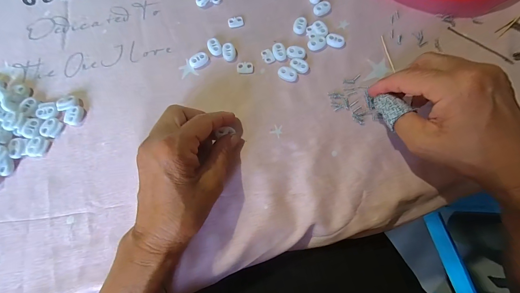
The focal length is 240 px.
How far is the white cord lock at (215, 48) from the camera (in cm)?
28.4
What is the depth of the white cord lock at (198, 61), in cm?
28.0
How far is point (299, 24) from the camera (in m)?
0.29
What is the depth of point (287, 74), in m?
0.27
